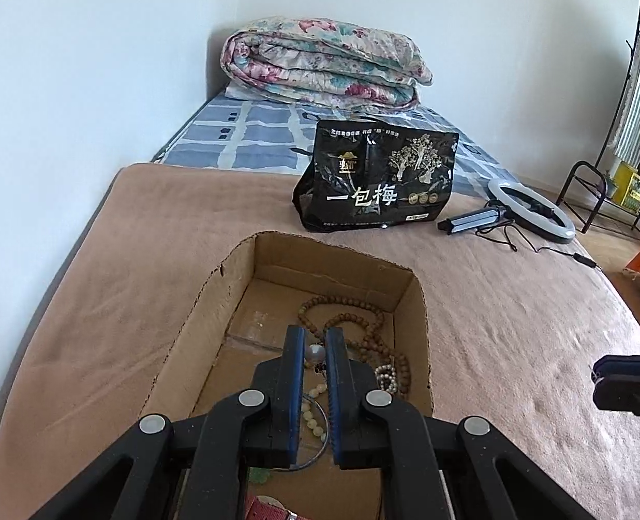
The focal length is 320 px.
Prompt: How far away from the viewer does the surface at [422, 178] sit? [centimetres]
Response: 44.6 centimeters

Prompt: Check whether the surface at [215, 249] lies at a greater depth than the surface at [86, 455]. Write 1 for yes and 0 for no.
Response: 1

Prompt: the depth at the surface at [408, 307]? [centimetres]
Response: 29.3 centimeters

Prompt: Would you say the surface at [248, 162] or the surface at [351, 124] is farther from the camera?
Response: the surface at [248, 162]

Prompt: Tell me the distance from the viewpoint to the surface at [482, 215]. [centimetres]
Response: 51.2 centimeters

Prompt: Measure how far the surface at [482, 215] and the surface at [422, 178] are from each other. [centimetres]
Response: 15.7 centimeters

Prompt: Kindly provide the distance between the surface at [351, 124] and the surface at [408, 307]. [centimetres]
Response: 22.4 centimeters

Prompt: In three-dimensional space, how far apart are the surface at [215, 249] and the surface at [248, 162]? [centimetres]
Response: 28.2 centimeters

